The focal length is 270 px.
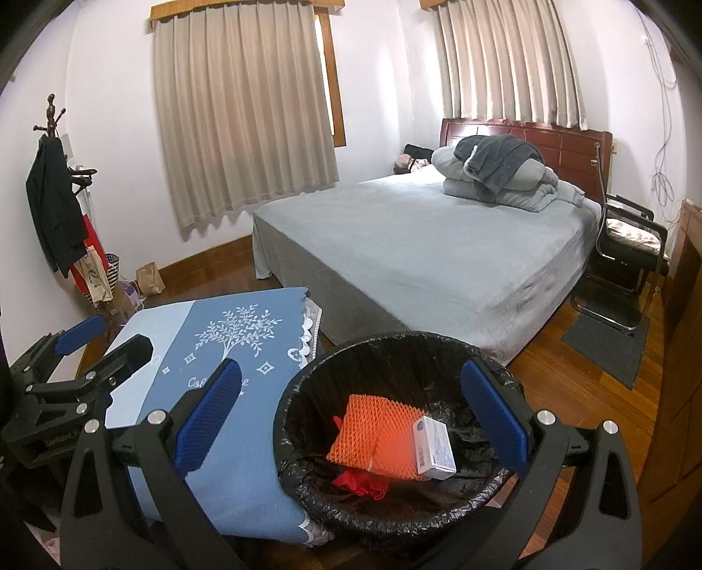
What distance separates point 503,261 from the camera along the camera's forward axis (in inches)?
29.35

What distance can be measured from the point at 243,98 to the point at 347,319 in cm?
206.2

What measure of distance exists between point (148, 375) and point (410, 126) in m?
3.344

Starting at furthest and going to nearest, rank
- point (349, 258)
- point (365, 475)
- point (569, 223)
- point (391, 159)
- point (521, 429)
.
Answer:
point (391, 159) > point (569, 223) > point (349, 258) > point (365, 475) > point (521, 429)

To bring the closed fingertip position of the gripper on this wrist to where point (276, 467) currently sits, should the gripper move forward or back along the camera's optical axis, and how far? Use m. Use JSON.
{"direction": "forward", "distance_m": 0.152}

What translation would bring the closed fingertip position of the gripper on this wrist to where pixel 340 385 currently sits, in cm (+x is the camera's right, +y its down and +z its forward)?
(-2.2, 12.8, 30.1)

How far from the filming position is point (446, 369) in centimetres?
41.9

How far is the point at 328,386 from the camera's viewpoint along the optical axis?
419 mm

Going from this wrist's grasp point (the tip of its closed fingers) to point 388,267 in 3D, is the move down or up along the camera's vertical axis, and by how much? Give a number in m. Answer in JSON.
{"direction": "up", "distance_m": 0.097}

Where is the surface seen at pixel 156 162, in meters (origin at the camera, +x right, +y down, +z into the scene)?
(-1.595, -1.021, 1.572)

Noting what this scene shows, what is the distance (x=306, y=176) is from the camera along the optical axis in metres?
2.302

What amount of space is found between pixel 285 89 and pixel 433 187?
60.46 inches

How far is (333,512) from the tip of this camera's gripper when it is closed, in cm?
21.4

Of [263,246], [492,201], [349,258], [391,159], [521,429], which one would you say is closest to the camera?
[521,429]

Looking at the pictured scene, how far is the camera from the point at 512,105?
1.616 meters

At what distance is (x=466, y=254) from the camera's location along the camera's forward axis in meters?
0.808

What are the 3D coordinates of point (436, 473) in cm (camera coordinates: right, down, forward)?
(12.1, 27.2, 31.0)

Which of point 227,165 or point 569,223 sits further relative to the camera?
point 227,165

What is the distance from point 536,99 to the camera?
1.384m

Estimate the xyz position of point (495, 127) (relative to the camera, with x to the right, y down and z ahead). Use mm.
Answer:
(1303, -1464, 1888)

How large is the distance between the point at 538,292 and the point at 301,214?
121.0 cm

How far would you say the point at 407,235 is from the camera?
3.268 ft

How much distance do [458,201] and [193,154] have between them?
6.523ft

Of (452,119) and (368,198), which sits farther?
(452,119)

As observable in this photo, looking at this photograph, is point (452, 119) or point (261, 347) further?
point (452, 119)

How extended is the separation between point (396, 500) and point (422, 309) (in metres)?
0.432

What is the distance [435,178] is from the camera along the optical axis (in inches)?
79.57
